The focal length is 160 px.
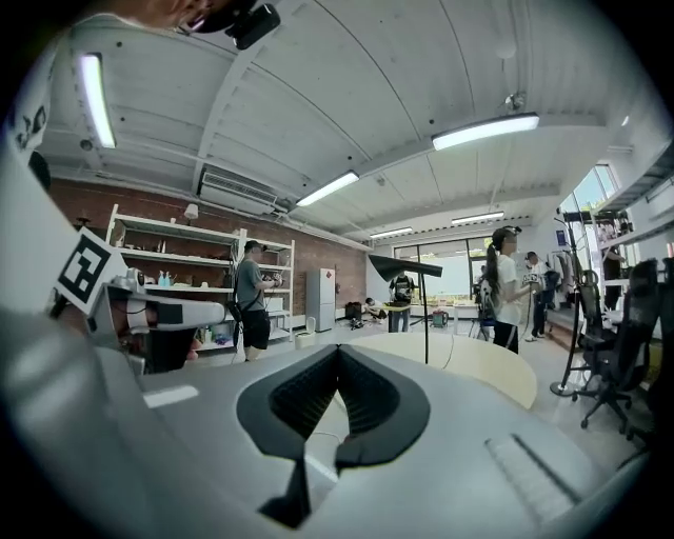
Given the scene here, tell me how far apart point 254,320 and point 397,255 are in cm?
497.0

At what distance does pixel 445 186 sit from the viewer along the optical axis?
2373 mm

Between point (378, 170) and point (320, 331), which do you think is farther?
point (320, 331)

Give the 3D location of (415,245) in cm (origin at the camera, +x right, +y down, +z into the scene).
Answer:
(253.8, -71.8, 500.0)

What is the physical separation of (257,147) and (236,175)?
711 millimetres

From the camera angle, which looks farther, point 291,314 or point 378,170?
point 291,314

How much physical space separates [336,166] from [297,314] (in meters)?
3.137

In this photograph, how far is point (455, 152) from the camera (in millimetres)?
1570

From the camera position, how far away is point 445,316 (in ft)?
11.293

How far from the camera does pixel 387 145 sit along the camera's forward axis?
1679mm

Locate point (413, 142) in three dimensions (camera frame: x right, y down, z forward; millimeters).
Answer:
(910, -1540, 1562)

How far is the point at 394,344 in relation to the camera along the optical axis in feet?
3.133

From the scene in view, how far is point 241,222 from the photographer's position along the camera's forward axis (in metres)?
2.818

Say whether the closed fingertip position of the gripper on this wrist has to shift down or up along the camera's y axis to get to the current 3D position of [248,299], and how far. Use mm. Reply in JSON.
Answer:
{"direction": "down", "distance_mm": 274}

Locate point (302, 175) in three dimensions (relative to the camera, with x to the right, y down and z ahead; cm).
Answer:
(-58.5, -146.5, 229.2)

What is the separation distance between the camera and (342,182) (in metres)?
1.965

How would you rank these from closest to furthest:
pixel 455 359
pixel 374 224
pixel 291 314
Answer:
pixel 455 359 < pixel 291 314 < pixel 374 224

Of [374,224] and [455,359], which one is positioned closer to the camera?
[455,359]

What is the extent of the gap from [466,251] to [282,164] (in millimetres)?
5180

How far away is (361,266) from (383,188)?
343.0cm

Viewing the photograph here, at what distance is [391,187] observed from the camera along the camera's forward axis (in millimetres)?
2626

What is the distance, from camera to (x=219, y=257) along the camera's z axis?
2.419m

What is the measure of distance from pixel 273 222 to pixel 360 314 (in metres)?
3.459

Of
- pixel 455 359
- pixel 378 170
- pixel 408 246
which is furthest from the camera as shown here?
pixel 408 246

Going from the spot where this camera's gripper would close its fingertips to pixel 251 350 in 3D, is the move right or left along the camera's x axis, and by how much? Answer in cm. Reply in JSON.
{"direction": "left", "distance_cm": 92.0}

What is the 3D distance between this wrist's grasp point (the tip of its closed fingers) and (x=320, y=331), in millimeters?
3622

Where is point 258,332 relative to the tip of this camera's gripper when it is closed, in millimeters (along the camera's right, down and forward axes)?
(-810, 603, 1333)
